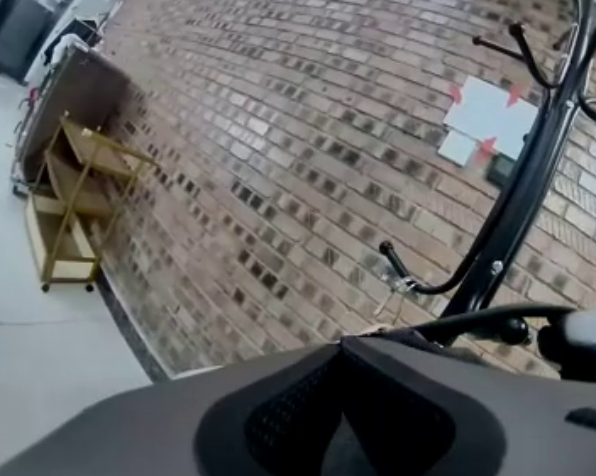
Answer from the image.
> Determine whether the rack @ (520, 214) or the surface at (136, 307) is closer to the camera. Tell me briefly. If something is missing from the image, reply "skip".
The rack @ (520, 214), by the look of it.
> Tell me: the surface at (473, 99) or the surface at (168, 102), which is nearer the camera? Tell me briefly.
The surface at (473, 99).
> Say which is nearer to the lens: the surface at (136, 43) or the surface at (527, 109). Tell me briefly.
The surface at (527, 109) is the nearer one.
